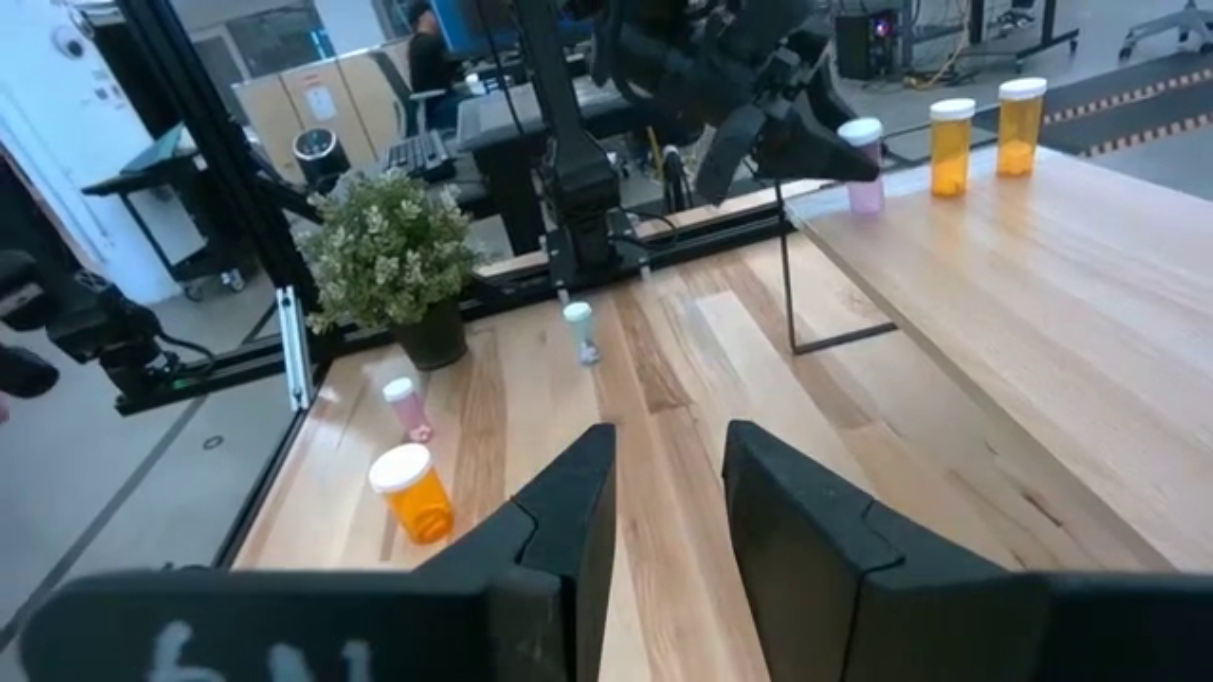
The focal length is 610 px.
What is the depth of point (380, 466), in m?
0.450
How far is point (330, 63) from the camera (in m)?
3.503
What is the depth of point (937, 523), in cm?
37.7
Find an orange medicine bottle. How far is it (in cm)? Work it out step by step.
Location: (402, 474)
Opposite edges: (392, 505), (441, 481)
Apparent size = sqrt((441 - 392)^2 + (505 - 481)^2) = 55 px
True size: about 3.8 cm
Distance from the camera = focal length * true size / apparent size = 610 * 3.8 / 55 = 42.1 cm
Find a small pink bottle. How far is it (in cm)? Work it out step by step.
Location: (402, 396)
Opposite edges: (392, 380), (428, 441)
Apparent size = sqrt((428 - 392)^2 + (441 - 380)^2) = 71 px
True size: about 6.8 cm
Distance from the camera = focal length * true size / apparent size = 610 * 6.8 / 71 = 58.4 cm
